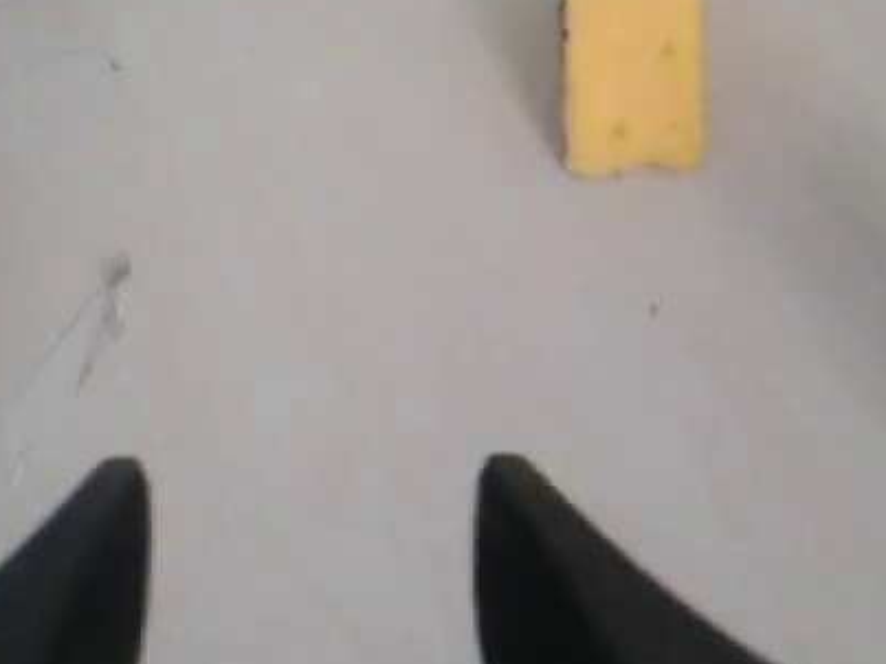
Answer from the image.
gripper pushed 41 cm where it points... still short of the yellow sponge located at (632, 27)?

No.

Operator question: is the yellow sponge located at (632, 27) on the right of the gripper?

Yes.

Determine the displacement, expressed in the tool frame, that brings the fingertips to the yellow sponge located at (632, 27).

Right 7.8 cm, up 3.1 cm, forward 16.4 cm.

